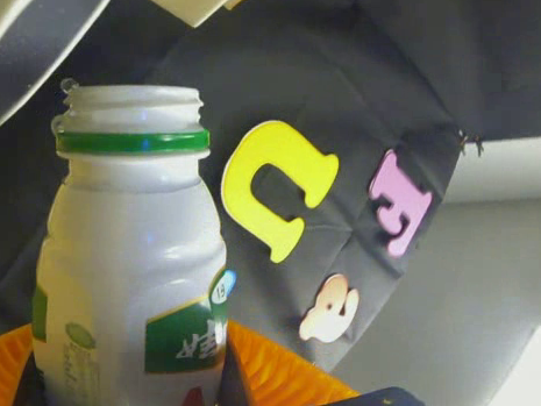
Give the depth of the small white plastic bottle located at [129, 285] relative to the camera.
(A) 8.1 centimeters (B) 19.9 centimeters (C) 12.7 centimeters
Answer:
A
What's the length of the vector from the spot at pixel [244, 76] to the small white plastic bottle located at [129, 285]?
(A) 85.6 centimeters (B) 292.8 centimeters (C) 541.5 centimeters (D) 158.3 centimeters
Answer:
A
Is the spot at pixel [147, 370] more remote from the camera than the spot at pixel [8, 203]?
(A) Yes (B) No
Answer:
B
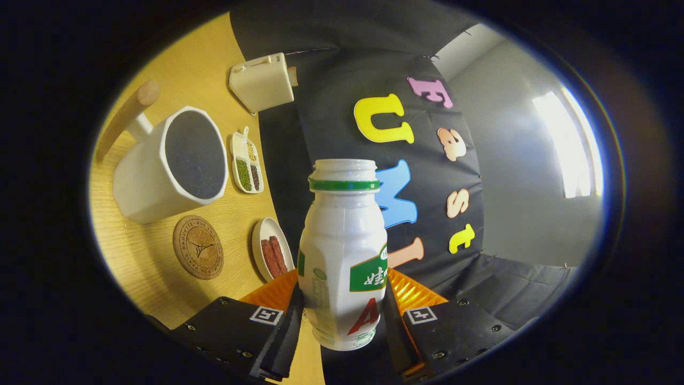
Give the depth of the spot at pixel [321, 262] relative to the camera.
(A) 17.5 centimeters (B) 4.2 centimeters (C) 8.6 centimeters (D) 35.7 centimeters
Answer:
C
What's the length of the vector from the spot at pixel [403, 126] to the bottle located at [342, 251]?
(A) 87.6 centimeters (B) 173.5 centimeters
Answer:
A
Is the bottle located at [342, 251] more remote from the camera than the spot at pixel [277, 126]?
(A) No (B) Yes
Answer:
A
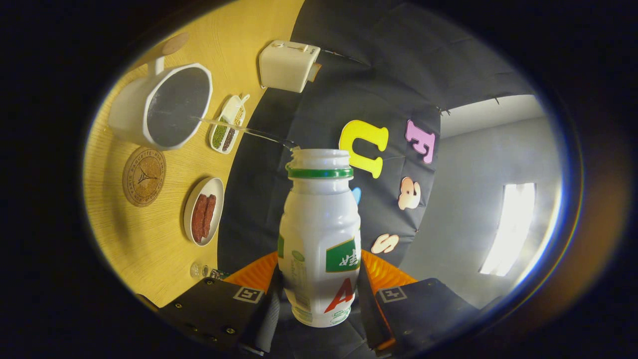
Give the depth of the spot at pixel [327, 123] relative to the camera.
(A) 27.1 centimeters (B) 76.7 centimeters (C) 129.0 centimeters (D) 45.6 centimeters
Answer:
B
What's the length of the vector from the white juice bottle located at [320, 234] to the spot at pixel [386, 91]?
(A) 80.1 centimeters (B) 55.2 centimeters (C) 116.1 centimeters (D) 38.1 centimeters
Answer:
C
Is the spot at pixel [386, 91] more remote from the camera than the white juice bottle located at [320, 234]?
(A) Yes (B) No
Answer:
A
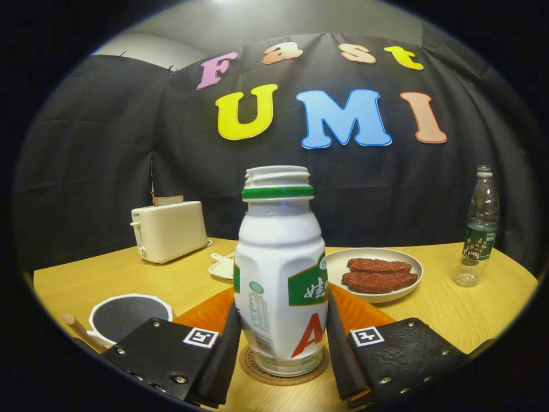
Give the depth of the cream toaster located at [170, 230] relative to the camera.
(A) 66.5 centimeters (B) 101.4 centimeters (C) 43.7 centimeters
Answer:
C
What's the length of the vector from the cream toaster located at [170, 230] to the uncapped white plastic bottle located at [280, 268]?
(A) 21.6 centimeters (B) 45.4 centimeters
Answer:
B
Is the spot at pixel [214, 289] more remote from the camera than the uncapped white plastic bottle located at [280, 268]?
(A) No (B) Yes
Answer:
B
